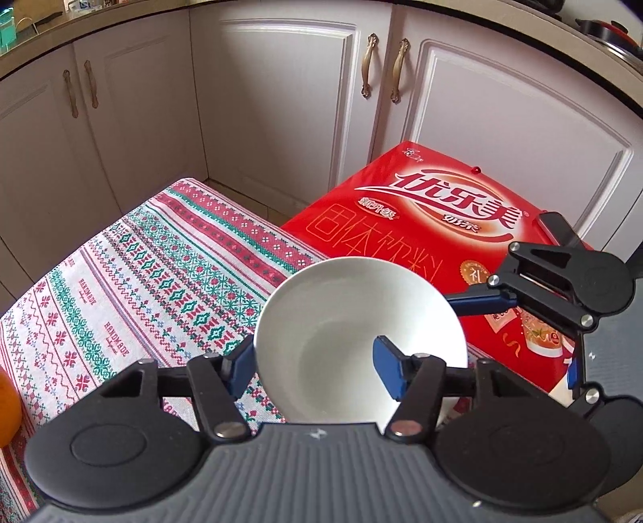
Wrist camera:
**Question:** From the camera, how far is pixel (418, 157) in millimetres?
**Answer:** roughly 435 mm

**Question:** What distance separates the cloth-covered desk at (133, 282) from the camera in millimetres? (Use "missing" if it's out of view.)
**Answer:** roughly 238 mm

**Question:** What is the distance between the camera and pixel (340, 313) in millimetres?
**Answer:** roughly 178 mm

